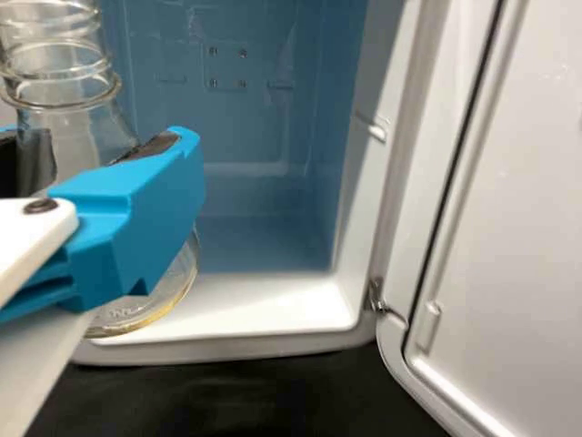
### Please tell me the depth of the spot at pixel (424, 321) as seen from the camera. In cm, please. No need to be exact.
Its depth is about 28 cm.

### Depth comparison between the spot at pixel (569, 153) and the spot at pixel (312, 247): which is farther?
The spot at pixel (312, 247) is the more distant one.

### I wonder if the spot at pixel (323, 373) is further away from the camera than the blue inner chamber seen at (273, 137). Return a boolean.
false

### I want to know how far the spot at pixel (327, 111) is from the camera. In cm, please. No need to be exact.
Maybe 41 cm.

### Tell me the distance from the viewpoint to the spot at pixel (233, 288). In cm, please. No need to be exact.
Approximately 37 cm.

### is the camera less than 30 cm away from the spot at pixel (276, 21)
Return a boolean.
false

